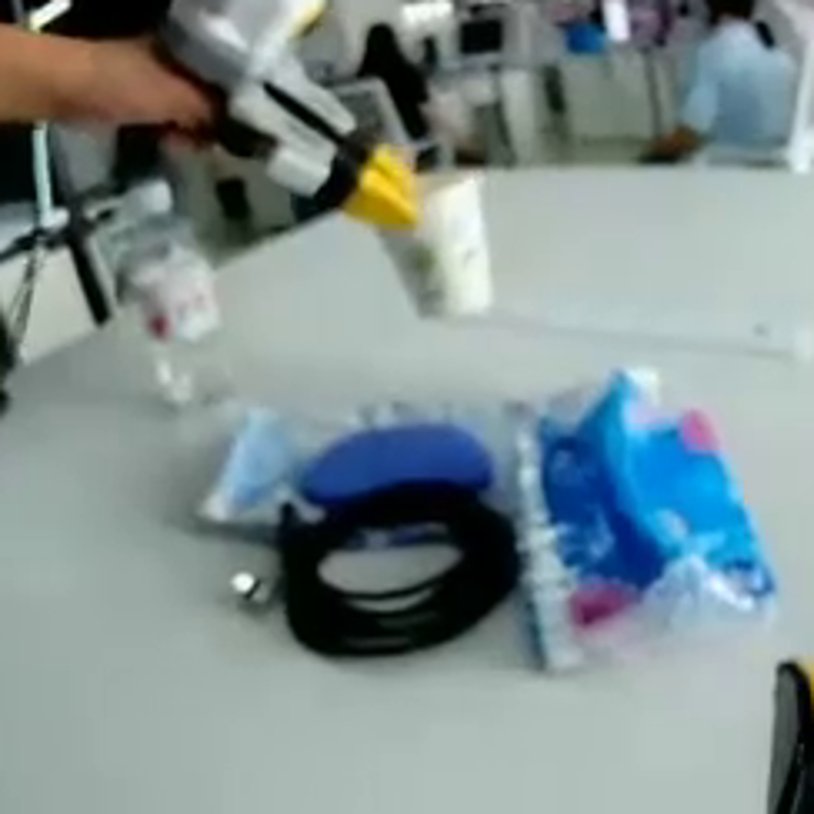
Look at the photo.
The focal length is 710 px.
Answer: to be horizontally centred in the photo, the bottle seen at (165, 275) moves right.
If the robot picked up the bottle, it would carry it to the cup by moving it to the right in the frame.
